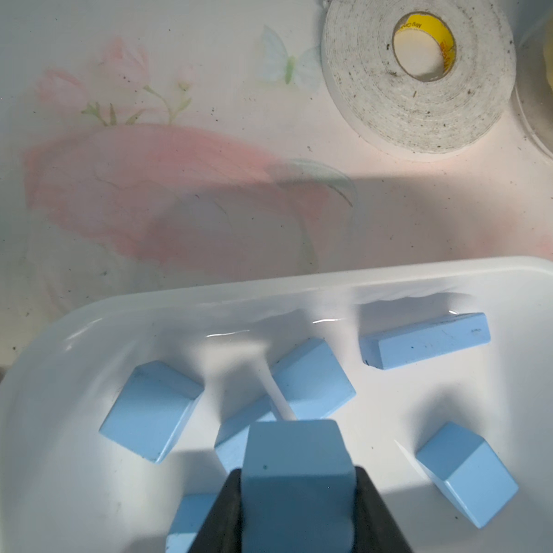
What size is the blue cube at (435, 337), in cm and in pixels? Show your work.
Physical span ≈ 6.5 cm
Edge pixels: (362, 356), (487, 325)
Span in the image = √((487 − 362)² + (356 − 325)²) = 129 px
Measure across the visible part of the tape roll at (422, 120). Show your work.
Physical span ≈ 11.9 cm
Edge pixels: (325, 80), (514, 80)
Span in the image = 514 − 325 = 189 px
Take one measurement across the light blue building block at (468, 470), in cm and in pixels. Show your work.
Physical span ≈ 3.2 cm
Edge pixels: (444, 495), (491, 449)
Span in the image = √((491 − 444)² + (495 − 449)²) = 66 px
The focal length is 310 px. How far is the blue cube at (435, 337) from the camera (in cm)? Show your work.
Distance = focal length × physical span ÷ span in the image = 310 × 6.5 ÷ 129 = 15.6 cm
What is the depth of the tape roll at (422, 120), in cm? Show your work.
Distance = focal length × physical span ÷ span in the image = 310 × 11.9 ÷ 189 = 19.5 cm
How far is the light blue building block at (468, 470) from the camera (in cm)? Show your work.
Distance = focal length × physical span ÷ span in the image = 310 × 3.2 ÷ 66 = 15.0 cm
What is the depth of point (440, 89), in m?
0.19
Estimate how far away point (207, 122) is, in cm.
17.7
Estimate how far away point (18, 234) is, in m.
0.16
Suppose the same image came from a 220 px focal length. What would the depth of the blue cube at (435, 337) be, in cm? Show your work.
Distance = focal length × physical span ÷ span in the image = 220 × 6.5 ÷ 129 = 11.1 cm
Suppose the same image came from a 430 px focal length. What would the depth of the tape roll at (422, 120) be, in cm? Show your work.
Distance = focal length × physical span ÷ span in the image = 430 × 11.9 ÷ 189 = 27.1 cm
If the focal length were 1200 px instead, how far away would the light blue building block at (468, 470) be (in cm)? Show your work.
Distance = focal length × physical span ÷ span in the image = 1200 × 3.2 ÷ 66 = 58.2 cm
